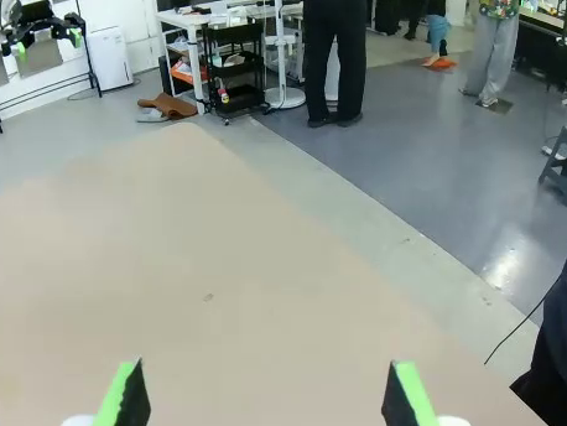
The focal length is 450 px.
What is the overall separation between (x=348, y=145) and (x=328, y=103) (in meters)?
0.540

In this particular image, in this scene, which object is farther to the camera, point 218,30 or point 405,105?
point 405,105

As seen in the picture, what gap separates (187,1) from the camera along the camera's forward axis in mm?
4091

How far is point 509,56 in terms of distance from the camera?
3.132 metres

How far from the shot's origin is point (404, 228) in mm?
2165

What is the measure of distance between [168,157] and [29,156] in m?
2.526

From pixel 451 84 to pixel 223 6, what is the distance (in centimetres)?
218.2

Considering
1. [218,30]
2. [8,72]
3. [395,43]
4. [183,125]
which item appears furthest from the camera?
[395,43]

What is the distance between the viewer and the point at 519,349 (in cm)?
155.5

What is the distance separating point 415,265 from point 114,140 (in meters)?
2.215

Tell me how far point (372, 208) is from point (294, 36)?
1.652 metres

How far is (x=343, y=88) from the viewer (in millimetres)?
2873

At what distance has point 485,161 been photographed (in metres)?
2.722

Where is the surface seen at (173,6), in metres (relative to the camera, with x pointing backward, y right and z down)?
(-4.014, -1.050, -2.085)

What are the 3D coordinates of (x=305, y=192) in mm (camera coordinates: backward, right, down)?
(-2415, 119, -112)

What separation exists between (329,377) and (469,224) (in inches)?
75.45

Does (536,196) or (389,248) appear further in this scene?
(536,196)

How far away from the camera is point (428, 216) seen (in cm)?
224.7

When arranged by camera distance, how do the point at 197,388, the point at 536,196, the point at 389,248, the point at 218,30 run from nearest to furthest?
the point at 197,388, the point at 389,248, the point at 536,196, the point at 218,30

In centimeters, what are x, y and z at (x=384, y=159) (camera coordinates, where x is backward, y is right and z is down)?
(-271.9, 63.4, -34.1)

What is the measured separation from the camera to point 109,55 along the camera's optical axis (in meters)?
3.602

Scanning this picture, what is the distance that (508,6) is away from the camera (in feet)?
9.264

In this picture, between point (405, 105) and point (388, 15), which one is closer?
point (405, 105)
